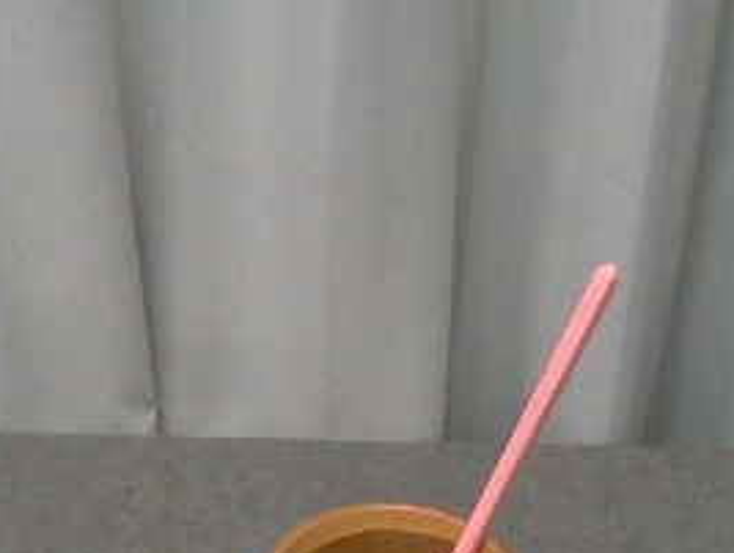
camera to the pale pleated curtain near <268, 64> distance pls
Give it in m. 0.562 m
the chopstick further than 0.2 m from cam yes
